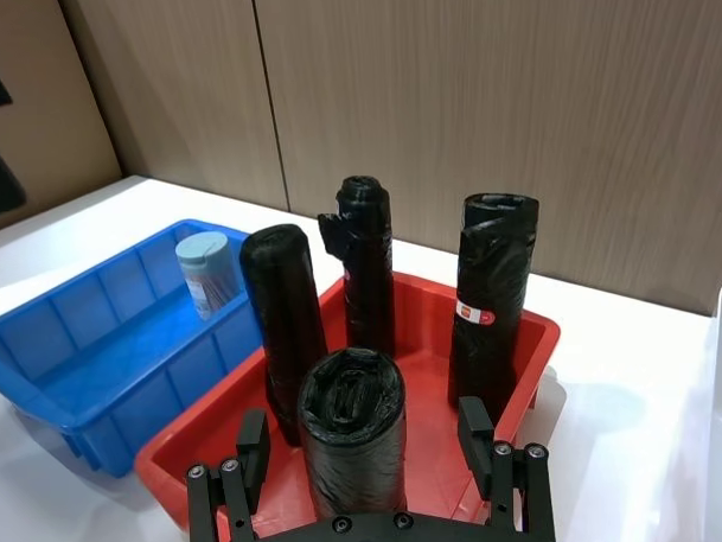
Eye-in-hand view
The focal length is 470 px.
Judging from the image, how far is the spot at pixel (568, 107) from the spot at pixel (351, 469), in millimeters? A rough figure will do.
377 millimeters
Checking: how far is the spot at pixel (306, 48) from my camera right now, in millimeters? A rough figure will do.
523 millimeters
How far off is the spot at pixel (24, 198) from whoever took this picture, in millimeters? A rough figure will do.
147 millimeters
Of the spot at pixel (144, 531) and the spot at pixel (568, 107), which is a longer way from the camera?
the spot at pixel (568, 107)
